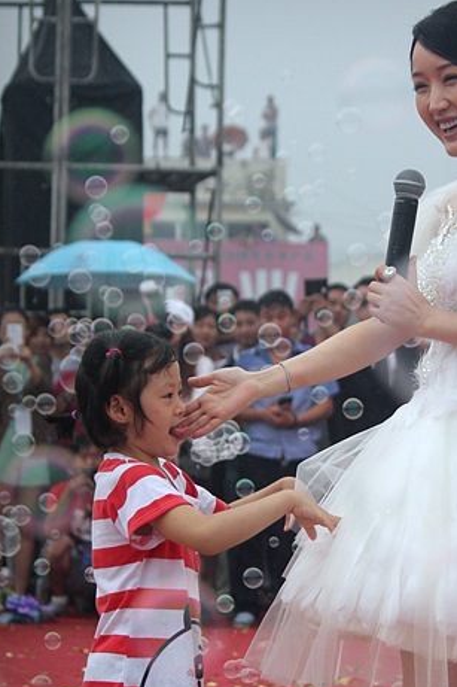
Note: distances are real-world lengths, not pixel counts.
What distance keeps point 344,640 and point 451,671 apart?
9.4 inches

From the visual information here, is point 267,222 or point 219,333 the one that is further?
point 267,222

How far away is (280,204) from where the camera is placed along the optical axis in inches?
658

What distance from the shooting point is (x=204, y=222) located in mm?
15038

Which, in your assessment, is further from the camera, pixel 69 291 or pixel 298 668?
pixel 69 291

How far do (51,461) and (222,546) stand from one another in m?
7.31

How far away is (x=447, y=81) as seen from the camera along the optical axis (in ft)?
10.2

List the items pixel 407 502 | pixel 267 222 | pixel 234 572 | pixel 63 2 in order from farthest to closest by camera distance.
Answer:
pixel 267 222 → pixel 63 2 → pixel 234 572 → pixel 407 502

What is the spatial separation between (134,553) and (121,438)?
9.3 inches

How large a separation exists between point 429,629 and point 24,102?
1067cm

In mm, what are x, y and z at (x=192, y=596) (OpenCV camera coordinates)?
(-70, 491, 3083)

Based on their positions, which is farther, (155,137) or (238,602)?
(155,137)

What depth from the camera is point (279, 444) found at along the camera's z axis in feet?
31.9

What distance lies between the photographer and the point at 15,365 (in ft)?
29.9

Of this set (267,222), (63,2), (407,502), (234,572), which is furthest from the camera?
(267,222)

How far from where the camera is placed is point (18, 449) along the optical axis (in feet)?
31.6

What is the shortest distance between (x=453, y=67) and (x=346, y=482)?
82 cm

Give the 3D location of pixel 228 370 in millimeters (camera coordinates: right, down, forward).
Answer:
(0, 55, 3301)

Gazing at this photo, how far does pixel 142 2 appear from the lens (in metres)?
13.2

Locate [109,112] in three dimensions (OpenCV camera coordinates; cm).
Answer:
(-94, -182, 1291)

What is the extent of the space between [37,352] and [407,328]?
711 centimetres

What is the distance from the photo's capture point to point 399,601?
2790 millimetres

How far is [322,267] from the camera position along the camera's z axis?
19321mm
